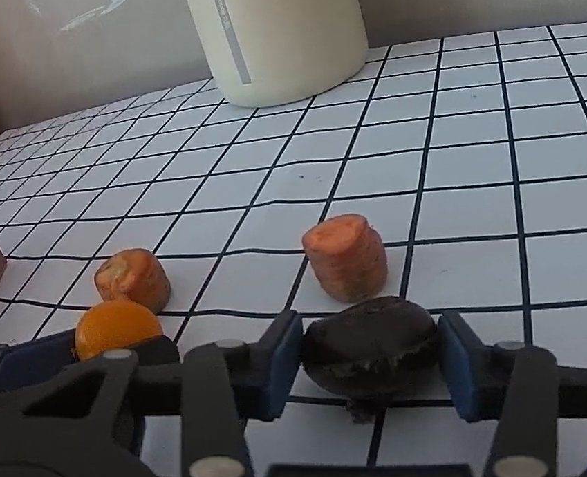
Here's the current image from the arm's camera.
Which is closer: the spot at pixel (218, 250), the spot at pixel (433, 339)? the spot at pixel (433, 339)
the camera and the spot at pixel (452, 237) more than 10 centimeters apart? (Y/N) Y
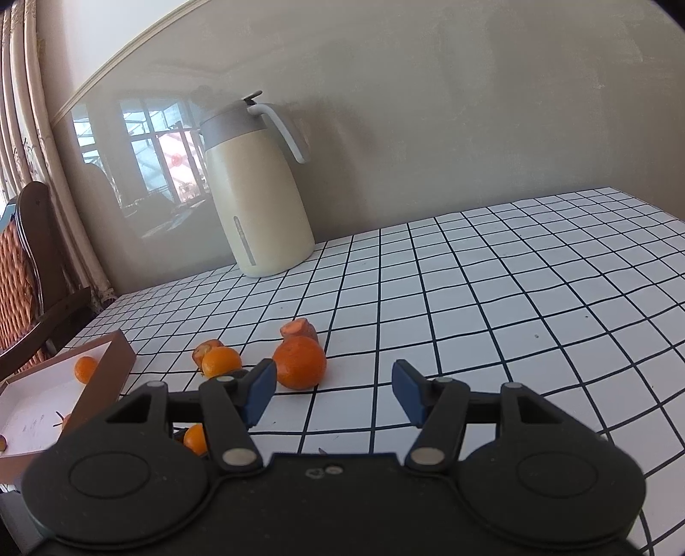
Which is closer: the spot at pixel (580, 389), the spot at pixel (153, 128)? the spot at pixel (580, 389)
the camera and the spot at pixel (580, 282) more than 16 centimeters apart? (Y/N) Y
